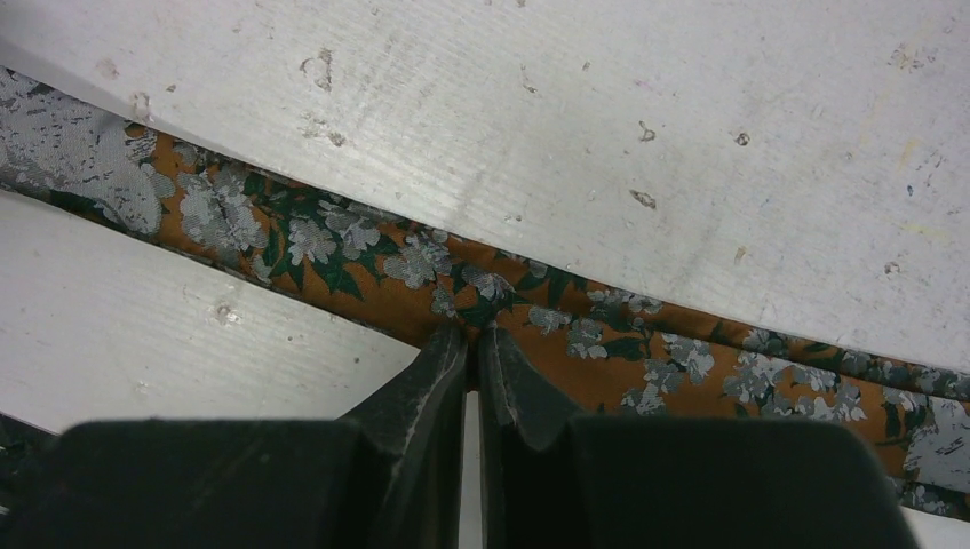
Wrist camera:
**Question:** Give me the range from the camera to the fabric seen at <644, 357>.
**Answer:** Close to 17.3 centimeters.

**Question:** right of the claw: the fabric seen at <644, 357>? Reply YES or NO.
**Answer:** YES

